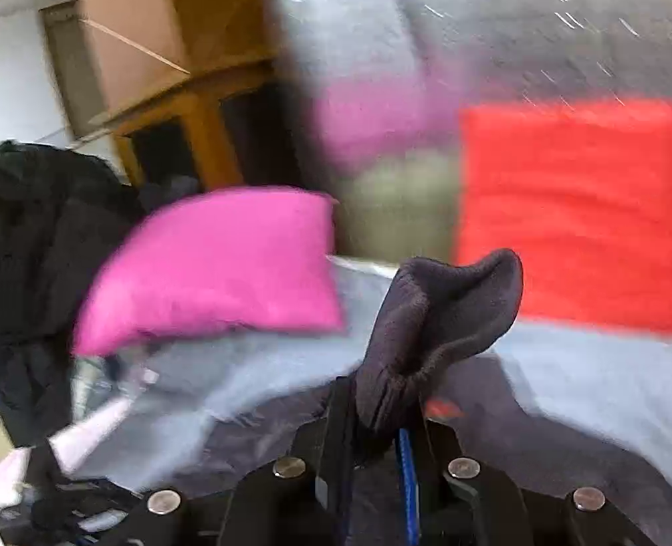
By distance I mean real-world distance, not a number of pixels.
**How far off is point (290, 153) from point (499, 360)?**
28.1 in

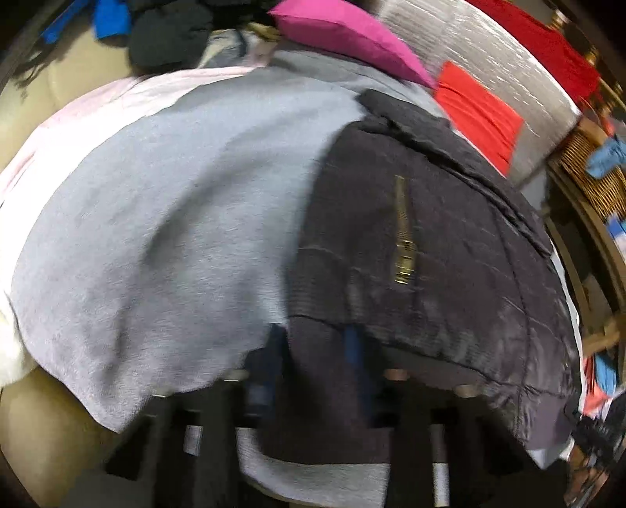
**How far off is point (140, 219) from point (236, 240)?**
3.0 in

